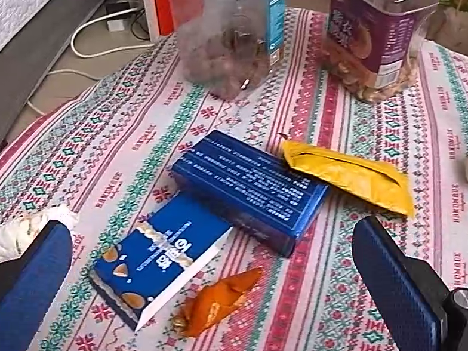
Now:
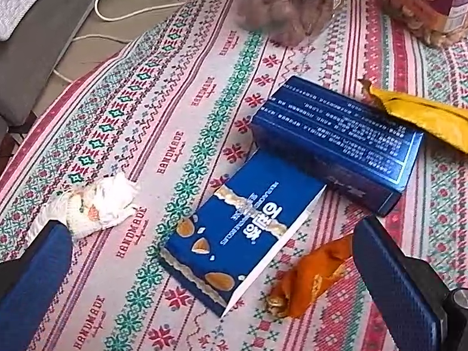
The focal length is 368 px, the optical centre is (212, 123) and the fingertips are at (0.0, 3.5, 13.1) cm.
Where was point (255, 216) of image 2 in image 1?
[168, 249]
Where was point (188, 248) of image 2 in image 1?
[110, 271]
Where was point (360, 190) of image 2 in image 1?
[264, 233]
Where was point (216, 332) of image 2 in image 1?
[130, 344]
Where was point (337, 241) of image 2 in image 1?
[239, 275]
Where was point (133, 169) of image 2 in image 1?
[76, 202]
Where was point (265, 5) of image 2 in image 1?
[209, 60]
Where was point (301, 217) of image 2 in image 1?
[208, 253]
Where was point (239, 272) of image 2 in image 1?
[149, 294]
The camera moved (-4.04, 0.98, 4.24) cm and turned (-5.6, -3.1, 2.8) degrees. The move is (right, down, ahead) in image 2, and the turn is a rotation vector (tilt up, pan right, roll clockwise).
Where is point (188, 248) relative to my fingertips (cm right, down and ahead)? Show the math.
Same point in image 1: (110, 271)
Lens distortion: too large to triangulate
Estimated depth ≈ 21.5 cm
Right of the camera ≈ -1.5 cm
Down from the camera ≈ 7.6 cm
Offset = (right, down, depth) - fingertips = (-1.5, 7.6, 21.5) - (0.0, 3.5, 13.1) = (-1.5, 4.1, 8.4) cm
Would the fingertips close on that exact spot? no
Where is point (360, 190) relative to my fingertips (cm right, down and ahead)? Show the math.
Same point in image 1: (264, 233)
Lens distortion: too large to triangulate
Estimated depth ≈ 22.1 cm
Right of the camera ≈ 9.6 cm
Down from the camera ≈ 4.3 cm
Offset = (right, down, depth) - fingertips = (9.6, 4.3, 22.1) - (0.0, 3.5, 13.1) = (9.6, 0.8, 9.0) cm
Would the fingertips close on that exact spot? no
